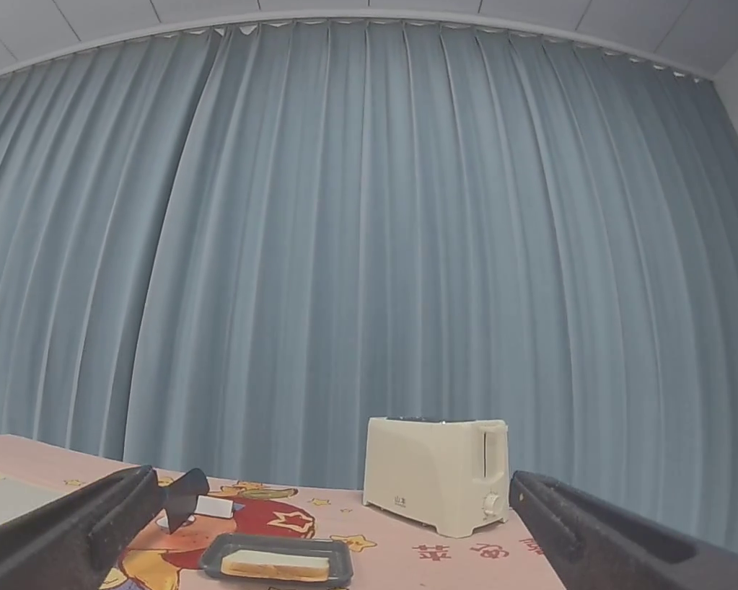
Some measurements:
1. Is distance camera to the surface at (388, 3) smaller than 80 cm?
No.
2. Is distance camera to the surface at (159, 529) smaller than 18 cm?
No.
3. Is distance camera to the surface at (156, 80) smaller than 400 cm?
Yes.
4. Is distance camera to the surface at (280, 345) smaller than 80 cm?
No.
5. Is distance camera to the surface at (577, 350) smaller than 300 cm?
Yes.
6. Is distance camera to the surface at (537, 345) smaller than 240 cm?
Yes.
